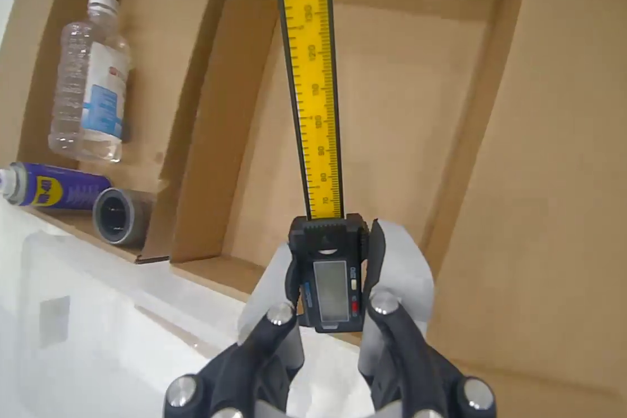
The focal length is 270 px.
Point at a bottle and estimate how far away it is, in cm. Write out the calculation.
Pixel: (86, 128)
Endpoints: (58, 74), (126, 80)
Size in the image = sqrt((126 - 58)^2 + (80 - 74)^2) = 68 px
Real size: about 6.6 cm
Distance from the camera = focal length * real size / size in the image = 270 * 6.6 / 68 = 26.2 cm
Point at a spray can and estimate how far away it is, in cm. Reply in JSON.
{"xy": [44, 183], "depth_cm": 24.2}
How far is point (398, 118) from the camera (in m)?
0.24
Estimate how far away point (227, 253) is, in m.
0.29
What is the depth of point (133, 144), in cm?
30.5
